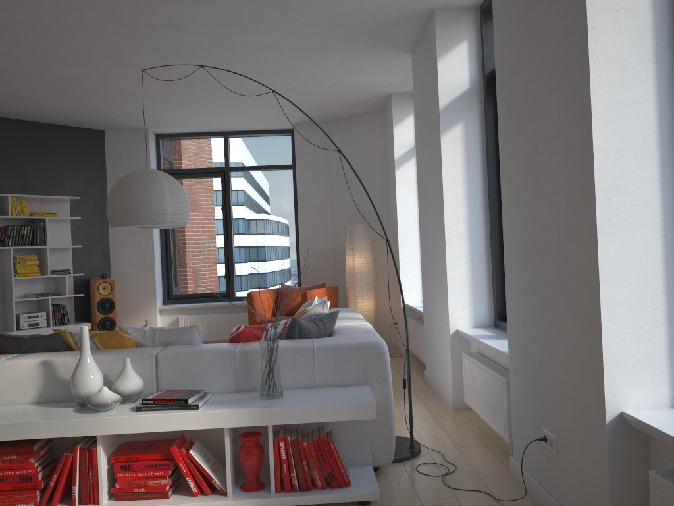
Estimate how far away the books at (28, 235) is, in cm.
687.1
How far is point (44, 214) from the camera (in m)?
7.020
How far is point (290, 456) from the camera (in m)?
2.833
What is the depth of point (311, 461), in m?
2.829
